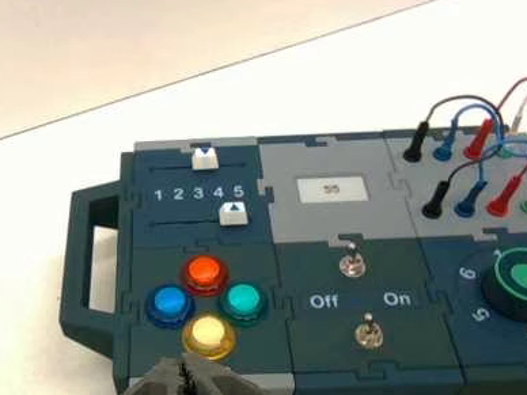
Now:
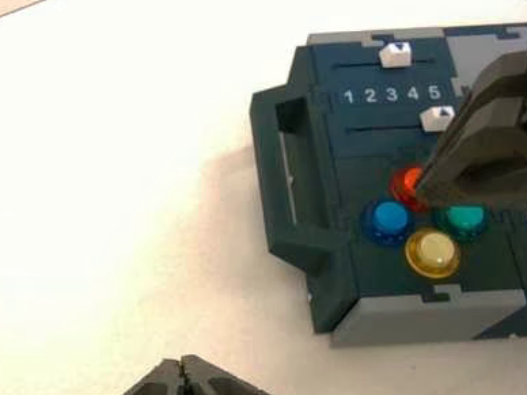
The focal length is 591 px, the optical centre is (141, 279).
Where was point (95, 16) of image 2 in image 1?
[136, 120]
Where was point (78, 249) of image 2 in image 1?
hidden
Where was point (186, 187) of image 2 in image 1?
hidden
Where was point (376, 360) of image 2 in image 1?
out of view
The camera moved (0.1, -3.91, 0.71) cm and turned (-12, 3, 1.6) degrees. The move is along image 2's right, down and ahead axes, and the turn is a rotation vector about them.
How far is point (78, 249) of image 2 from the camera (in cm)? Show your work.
Match in image 1: hidden, so can't triangulate
Depth by eye ≈ 47.1 cm
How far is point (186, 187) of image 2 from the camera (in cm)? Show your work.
Match in image 1: hidden, so can't triangulate
Depth by eye ≈ 48.9 cm
